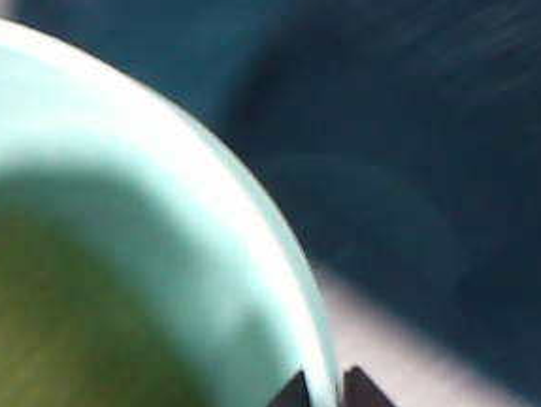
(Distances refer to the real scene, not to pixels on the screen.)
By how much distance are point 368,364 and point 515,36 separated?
9.8cm

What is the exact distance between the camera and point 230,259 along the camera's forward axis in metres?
0.146

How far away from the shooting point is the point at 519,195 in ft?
0.728

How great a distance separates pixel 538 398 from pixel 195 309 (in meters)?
0.115

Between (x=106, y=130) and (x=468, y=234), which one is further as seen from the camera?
(x=468, y=234)

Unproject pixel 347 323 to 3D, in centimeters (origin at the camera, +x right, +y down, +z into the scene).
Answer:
(2.2, 3.4, 23.8)

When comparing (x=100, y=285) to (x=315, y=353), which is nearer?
(x=315, y=353)

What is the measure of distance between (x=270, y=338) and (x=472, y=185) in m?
0.102

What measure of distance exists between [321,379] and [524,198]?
0.134 metres

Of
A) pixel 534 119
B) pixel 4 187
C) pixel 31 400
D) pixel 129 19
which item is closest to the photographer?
pixel 31 400

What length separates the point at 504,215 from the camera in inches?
8.78

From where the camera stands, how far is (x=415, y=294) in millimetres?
229

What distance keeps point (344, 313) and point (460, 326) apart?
0.033m

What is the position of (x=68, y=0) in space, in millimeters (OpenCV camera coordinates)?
(-60, -61, 259)

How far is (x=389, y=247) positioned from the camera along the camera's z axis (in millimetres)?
231

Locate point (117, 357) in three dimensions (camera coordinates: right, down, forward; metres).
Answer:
(-0.024, 0.024, 0.136)

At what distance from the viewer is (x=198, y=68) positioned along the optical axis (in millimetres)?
248

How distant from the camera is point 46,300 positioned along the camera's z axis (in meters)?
0.135

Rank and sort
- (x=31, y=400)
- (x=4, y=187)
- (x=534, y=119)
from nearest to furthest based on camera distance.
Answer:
(x=31, y=400)
(x=4, y=187)
(x=534, y=119)

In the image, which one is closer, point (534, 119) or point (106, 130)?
point (106, 130)

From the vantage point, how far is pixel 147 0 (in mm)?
252

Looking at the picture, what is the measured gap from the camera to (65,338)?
0.438 ft
